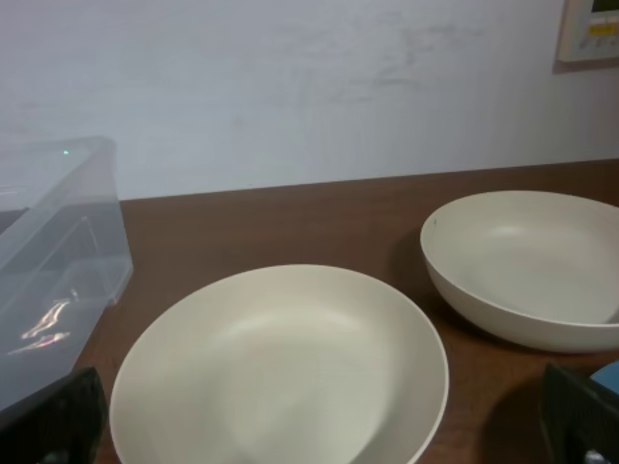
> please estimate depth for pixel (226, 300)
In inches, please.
Pixel (226, 300) sits about 13.3 in away.
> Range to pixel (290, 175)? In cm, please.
Maybe 62.3 cm.
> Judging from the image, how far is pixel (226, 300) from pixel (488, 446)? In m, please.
~0.205 m
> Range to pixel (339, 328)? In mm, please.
About 340 mm.
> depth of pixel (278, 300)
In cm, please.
I'd say 35.1 cm.
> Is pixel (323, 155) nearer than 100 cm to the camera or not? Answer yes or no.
yes
